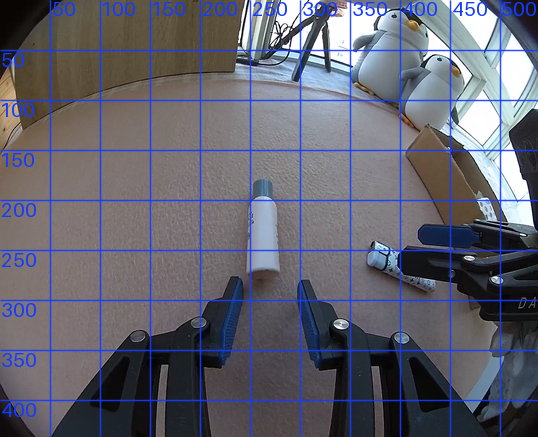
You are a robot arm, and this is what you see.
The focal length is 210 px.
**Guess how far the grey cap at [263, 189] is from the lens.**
15.0 centimeters

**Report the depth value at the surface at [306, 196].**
17.4 centimeters

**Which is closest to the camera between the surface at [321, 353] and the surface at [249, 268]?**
the surface at [321, 353]

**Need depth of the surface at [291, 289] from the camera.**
13.3 centimeters

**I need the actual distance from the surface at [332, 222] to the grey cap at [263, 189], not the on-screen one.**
6.3 centimeters

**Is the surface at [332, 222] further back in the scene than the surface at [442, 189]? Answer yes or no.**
no

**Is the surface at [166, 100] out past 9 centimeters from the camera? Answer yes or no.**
yes

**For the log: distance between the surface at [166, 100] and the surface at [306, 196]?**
23.0 centimeters

